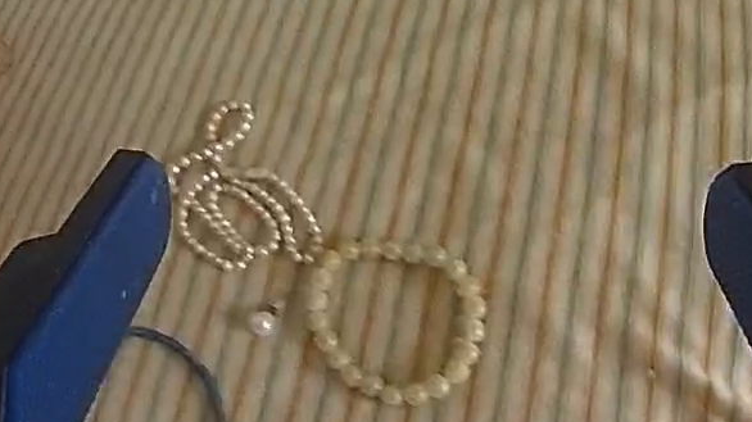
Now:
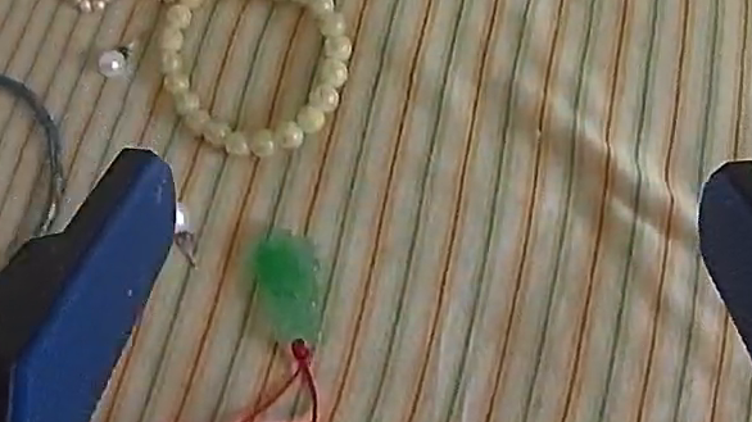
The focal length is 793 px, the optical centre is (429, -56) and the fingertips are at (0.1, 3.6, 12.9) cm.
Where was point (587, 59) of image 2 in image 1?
[687, 303]
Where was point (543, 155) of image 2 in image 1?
[655, 388]
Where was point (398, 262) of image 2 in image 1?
out of view
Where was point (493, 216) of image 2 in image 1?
out of view
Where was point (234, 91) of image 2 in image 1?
[381, 347]
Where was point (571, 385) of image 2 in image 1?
out of view
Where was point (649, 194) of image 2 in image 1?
[743, 412]
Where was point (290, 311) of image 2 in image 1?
out of view
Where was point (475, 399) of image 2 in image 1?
out of view
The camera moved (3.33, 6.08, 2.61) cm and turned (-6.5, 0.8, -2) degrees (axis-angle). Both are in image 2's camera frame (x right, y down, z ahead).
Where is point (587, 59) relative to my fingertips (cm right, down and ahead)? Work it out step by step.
In image 1: (687, 303)
Lens distortion: too large to triangulate
Depth ≈ 21.6 cm
Right of the camera = (x − centre x) × depth ÷ focal length = (587 − 429) × 21.6 ÷ 793 = 4.3 cm
Down from the camera = (y − centre y) × depth ÷ focal length = (59 − (-56)) × 21.6 ÷ 793 = 3.1 cm
Offset = (right, down, depth) − fingertips = (4.3, 3.1, 21.6) − (0.1, 3.6, 12.9) = (4.2, -0.5, 8.7) cm
Between the fingers? no
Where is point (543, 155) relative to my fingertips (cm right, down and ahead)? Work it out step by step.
In image 1: (655, 388)
Lens distortion: too large to triangulate
Depth ≈ 20.2 cm
Right of the camera ≈ 3.0 cm
Down from the camera ≈ 5.6 cm
Offset = (right, down, depth) − fingertips = (3.0, 5.6, 20.2) − (0.1, 3.6, 12.9) = (2.9, 2.0, 7.3) cm
Between the fingers? no
